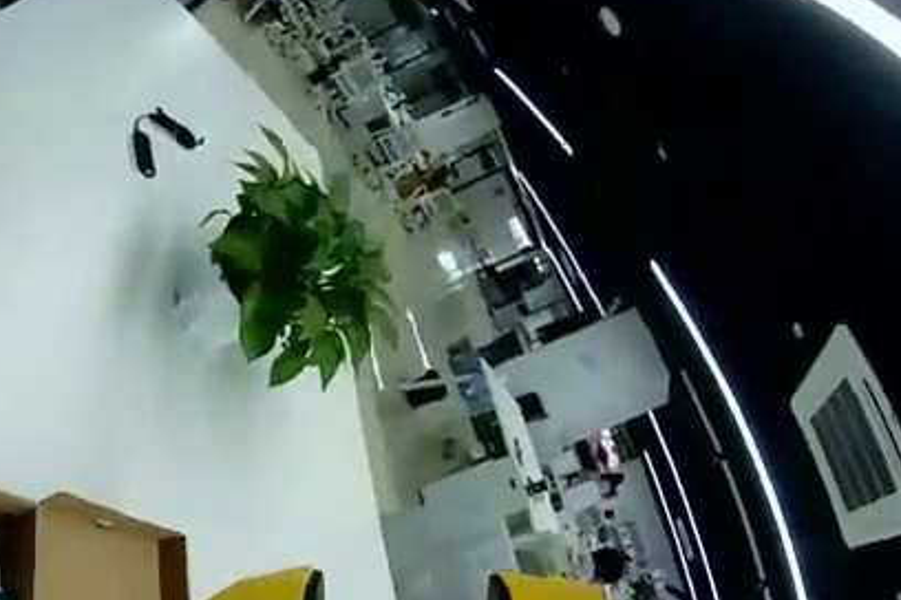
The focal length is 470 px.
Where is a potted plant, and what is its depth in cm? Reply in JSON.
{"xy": [299, 270], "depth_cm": 60.8}
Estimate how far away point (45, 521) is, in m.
0.307
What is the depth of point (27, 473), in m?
0.374
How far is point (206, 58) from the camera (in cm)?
113.3
